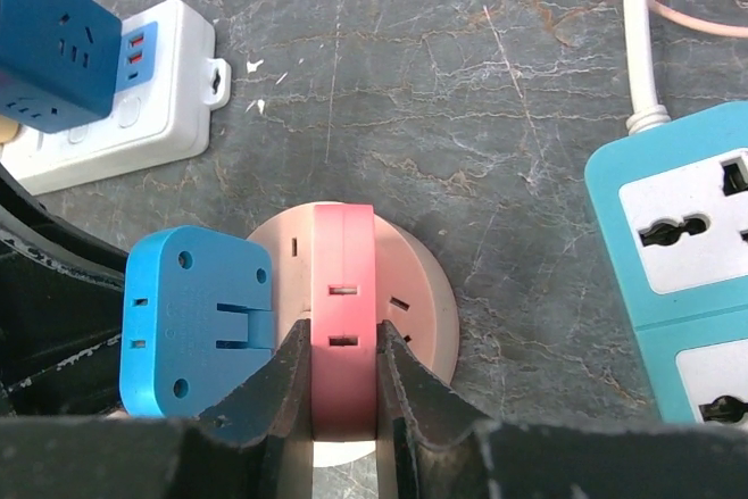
[INFO] the teal power strip at (716, 233) from gripper fingertips: 106 millimetres
[INFO] claw tip to the blue plastic plug at (198, 317) distance: 48 millimetres
[INFO] lateral gap from the jaws to the white power strip at (154, 131): 97 millimetres left
[INFO] jaw tips to the white power strip at (154, 131) forward along the tool axis: 128 millimetres
